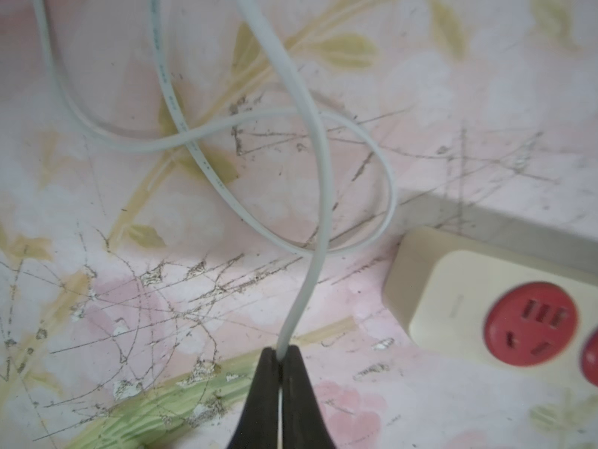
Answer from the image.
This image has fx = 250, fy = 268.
- How far is it from the surface at 542,40 over to the surface at 478,107?
- 3.4 centimeters
- how far away is the surface at 489,125 from the camera in this shot
- 12.2 centimeters
- How far away from the viewer does the surface at 17,278 sit?
- 12.9 centimeters
- depth of the surface at 399,344
- 15.0 centimeters
- Please verify whether the lens is less than 8.2 centimeters from the surface at 478,107. Answer yes or no.
- No
